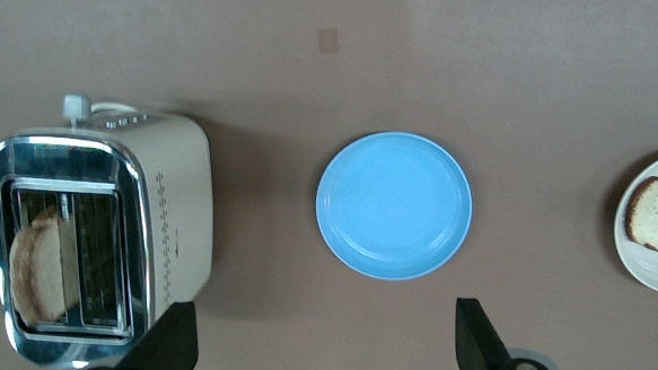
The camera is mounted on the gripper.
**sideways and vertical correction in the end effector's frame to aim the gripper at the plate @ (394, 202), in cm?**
5.9 right, then 5.2 down

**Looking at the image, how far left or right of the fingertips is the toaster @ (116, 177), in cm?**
21.1 left

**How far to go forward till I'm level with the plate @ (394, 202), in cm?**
40.7

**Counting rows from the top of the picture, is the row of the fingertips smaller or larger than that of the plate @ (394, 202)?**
larger

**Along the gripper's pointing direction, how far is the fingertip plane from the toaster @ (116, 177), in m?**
0.237

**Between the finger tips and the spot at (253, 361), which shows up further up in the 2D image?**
the finger tips

